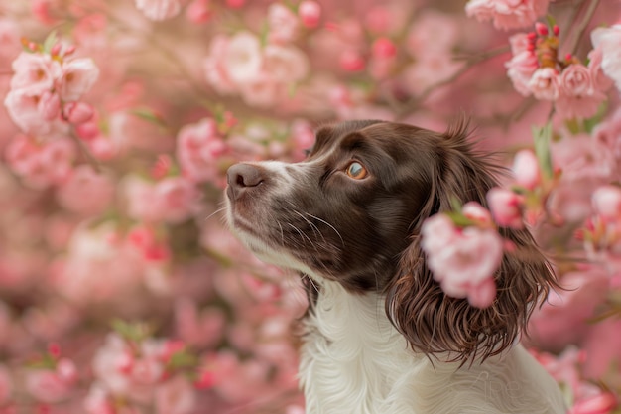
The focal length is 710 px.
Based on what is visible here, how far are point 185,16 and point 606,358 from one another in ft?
7.84

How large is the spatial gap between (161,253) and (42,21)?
1.13 m

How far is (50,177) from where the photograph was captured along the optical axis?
2865 millimetres

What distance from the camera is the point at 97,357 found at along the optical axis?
10.0 feet

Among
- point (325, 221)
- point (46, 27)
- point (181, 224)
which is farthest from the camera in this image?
point (181, 224)

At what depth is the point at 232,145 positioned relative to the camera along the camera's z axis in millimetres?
2836

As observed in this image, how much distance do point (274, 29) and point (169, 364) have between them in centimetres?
144

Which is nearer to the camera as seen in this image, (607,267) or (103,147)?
(607,267)

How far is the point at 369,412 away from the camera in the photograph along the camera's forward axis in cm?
204

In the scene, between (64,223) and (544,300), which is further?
(64,223)

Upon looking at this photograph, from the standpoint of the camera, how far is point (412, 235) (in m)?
1.86

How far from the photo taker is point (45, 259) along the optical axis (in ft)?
11.8

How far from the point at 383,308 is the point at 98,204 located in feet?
6.02

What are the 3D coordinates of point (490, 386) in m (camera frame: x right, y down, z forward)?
(0.49, 0.49, 1.93)

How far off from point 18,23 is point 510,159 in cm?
186

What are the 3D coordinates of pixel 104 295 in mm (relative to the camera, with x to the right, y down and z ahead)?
(-1019, 437, 3506)

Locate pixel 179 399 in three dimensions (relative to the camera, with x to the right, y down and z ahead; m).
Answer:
(-0.56, 0.82, 3.01)

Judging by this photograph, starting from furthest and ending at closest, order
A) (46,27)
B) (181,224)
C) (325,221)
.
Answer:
(181,224) > (46,27) > (325,221)

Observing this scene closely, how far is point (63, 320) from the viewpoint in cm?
354

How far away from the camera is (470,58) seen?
8.29 ft

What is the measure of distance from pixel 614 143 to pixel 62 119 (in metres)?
1.70

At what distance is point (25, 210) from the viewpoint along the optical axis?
360 cm

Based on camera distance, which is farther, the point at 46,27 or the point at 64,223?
the point at 64,223
